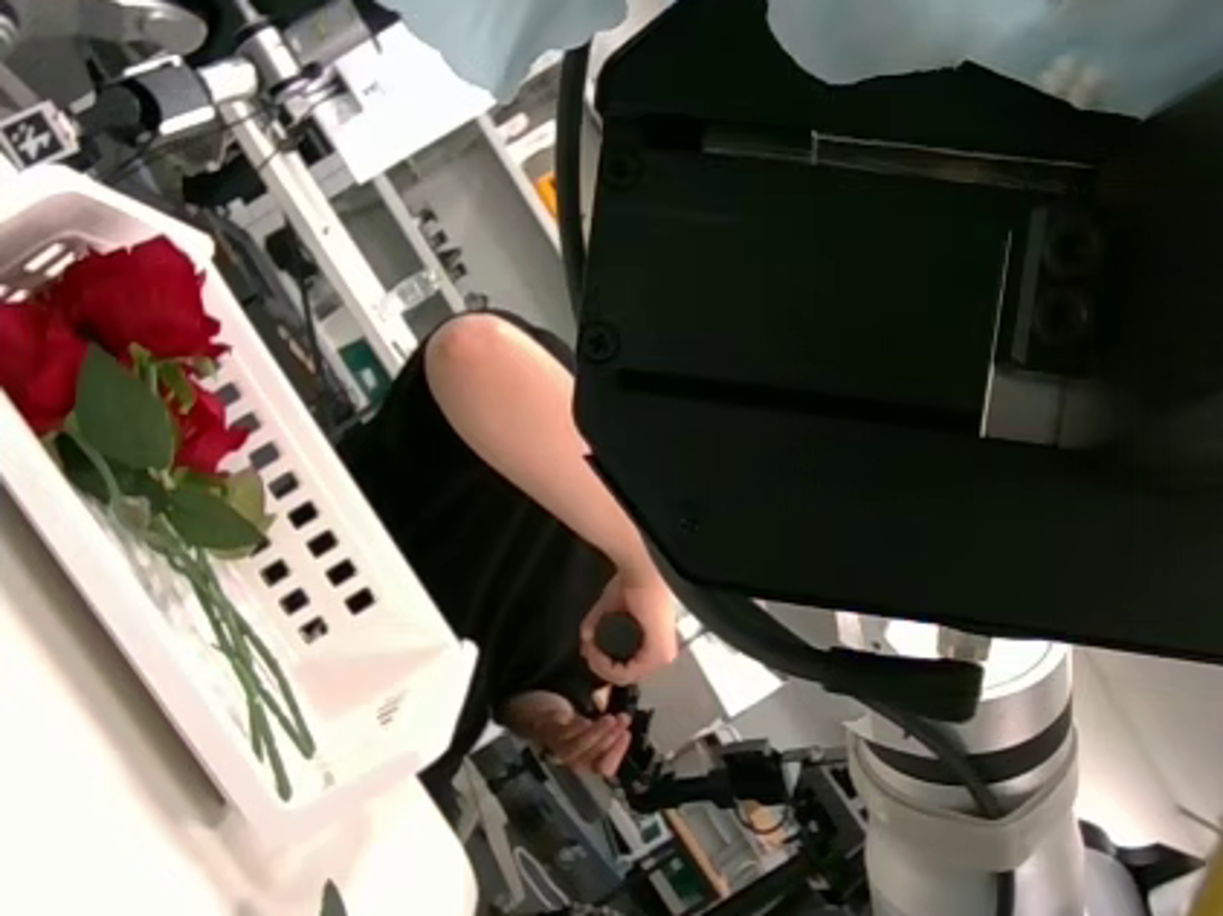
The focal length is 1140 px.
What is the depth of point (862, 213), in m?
0.120
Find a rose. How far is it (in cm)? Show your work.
Pixel: (157, 297)
Edge pixels: (71, 324), (201, 293)
Size in pixels = √((201 − 71)² + (324 − 293)²) = 134 px
Physical size ≈ 6.8 cm
Depth = focal length × physical size / size in pixels = 1140 × 6.8 / 134 = 57.9 cm
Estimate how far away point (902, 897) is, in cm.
37.0
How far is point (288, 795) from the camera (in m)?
0.602
